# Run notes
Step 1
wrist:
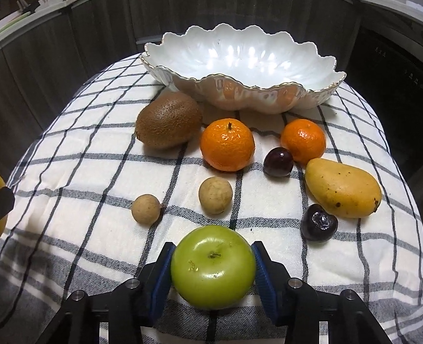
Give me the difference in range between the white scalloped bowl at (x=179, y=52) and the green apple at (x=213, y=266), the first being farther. 20.6 cm.
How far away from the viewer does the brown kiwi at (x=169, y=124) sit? 15.9 cm.
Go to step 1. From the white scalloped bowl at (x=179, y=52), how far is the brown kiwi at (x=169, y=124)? 21.5 cm.
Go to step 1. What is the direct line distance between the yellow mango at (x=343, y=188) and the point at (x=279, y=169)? 5.7 cm.
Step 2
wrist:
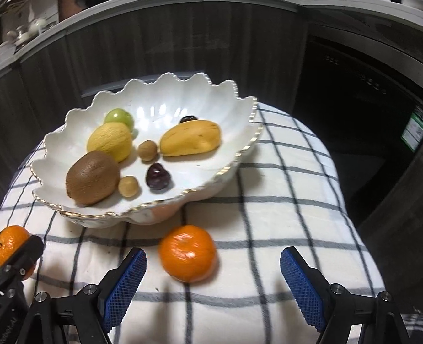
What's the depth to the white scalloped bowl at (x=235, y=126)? 23.6 cm.
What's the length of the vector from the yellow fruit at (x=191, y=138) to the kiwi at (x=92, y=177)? 11.5 cm.
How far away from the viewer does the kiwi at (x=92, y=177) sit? 16.5 cm.
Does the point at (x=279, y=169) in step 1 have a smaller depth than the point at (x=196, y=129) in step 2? Yes.
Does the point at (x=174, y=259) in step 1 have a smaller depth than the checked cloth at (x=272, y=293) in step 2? Yes.
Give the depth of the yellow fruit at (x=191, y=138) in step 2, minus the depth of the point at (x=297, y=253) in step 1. 9.2 cm.
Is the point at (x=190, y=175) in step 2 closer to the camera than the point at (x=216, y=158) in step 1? No.
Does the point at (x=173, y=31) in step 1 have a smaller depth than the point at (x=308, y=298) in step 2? No.
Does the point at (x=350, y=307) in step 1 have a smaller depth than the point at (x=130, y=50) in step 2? Yes.
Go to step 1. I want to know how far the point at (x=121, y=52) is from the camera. 78.6 cm.
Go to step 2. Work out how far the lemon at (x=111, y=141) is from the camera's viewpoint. 20.4 cm.
